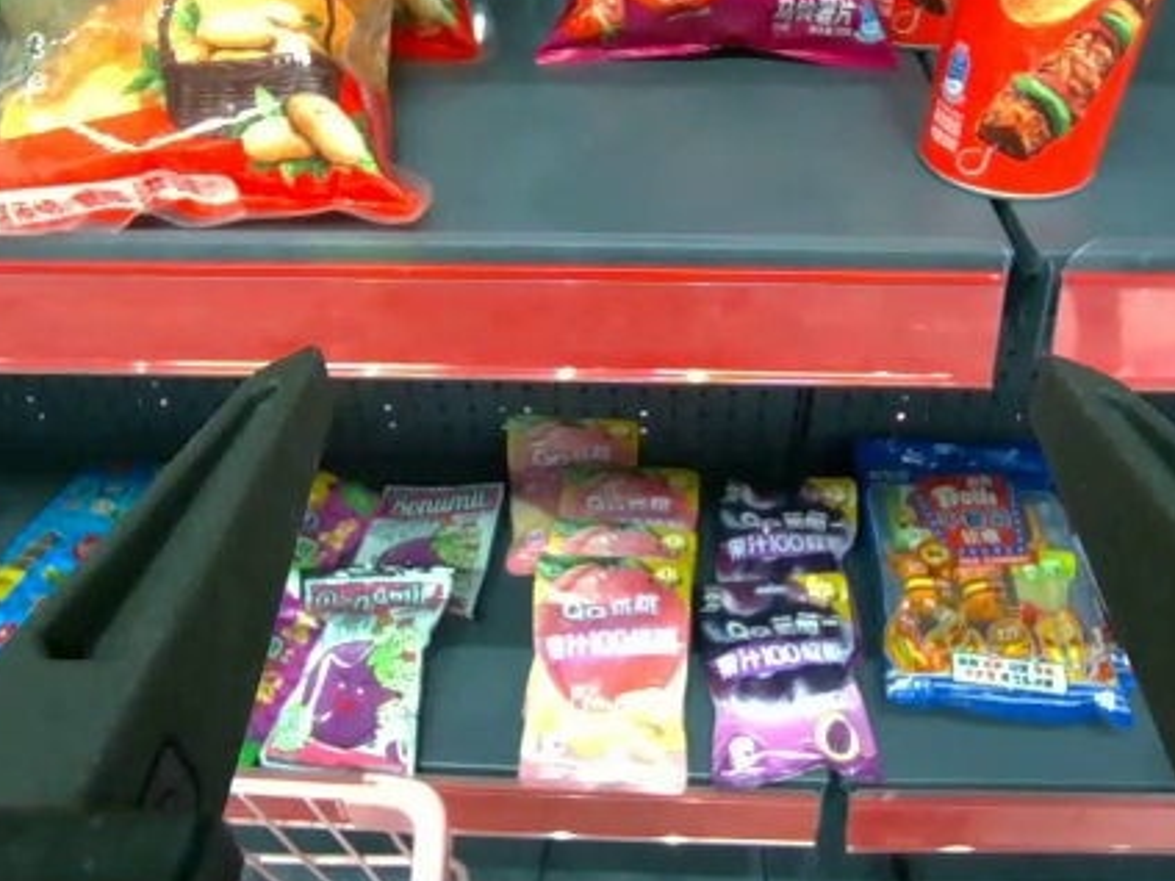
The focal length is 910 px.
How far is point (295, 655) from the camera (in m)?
0.65
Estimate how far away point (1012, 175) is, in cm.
33.0
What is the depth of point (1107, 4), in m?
0.29
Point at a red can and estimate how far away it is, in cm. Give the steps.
Position in the image: (1037, 65)
Edge pixels: (953, 25), (1134, 63)
Size in the image = √((1134 − 953)² + (63 − 25)²) = 185 px
Actual size ≈ 6.1 cm
Depth = focal length × actual size / size in the image = 910 × 6.1 / 185 = 30.0 cm
